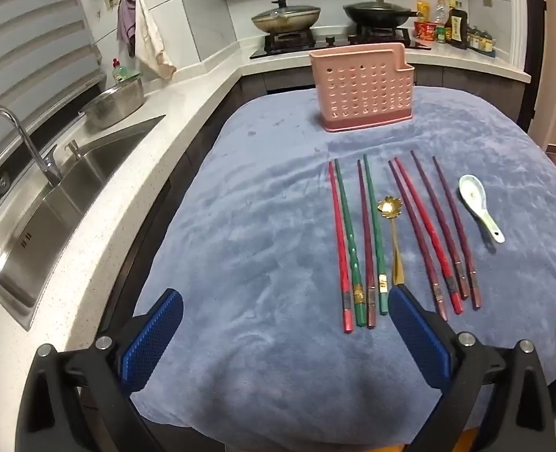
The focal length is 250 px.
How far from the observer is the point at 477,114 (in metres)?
0.385

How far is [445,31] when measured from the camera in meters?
0.782

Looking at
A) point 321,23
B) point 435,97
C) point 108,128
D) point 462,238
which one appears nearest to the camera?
point 462,238

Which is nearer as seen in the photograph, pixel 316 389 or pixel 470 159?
pixel 316 389

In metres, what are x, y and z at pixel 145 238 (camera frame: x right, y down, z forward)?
(-0.206, 0.021, 0.351)

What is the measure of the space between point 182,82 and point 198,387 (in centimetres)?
100.0

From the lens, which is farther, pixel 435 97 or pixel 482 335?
pixel 435 97

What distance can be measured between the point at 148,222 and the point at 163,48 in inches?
29.99

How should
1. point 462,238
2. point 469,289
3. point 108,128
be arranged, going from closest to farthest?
point 469,289 < point 462,238 < point 108,128

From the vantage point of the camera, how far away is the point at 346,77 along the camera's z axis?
349mm

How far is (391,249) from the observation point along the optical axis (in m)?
0.248

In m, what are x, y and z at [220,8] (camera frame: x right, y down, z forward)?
(-0.305, -1.110, 0.900)

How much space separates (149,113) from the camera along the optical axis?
630 millimetres

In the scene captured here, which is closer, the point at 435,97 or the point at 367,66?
the point at 367,66

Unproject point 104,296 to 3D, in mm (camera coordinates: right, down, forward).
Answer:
(-223, 93, 257)

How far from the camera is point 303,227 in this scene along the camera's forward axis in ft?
0.949

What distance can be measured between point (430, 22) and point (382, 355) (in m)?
1.562

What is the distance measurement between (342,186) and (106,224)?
13.34 inches

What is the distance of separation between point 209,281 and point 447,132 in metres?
0.451

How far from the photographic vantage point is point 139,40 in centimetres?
64.4

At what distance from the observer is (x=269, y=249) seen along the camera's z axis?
0.277m

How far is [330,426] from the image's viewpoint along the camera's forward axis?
149 millimetres

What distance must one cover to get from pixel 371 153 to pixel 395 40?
35.53 inches
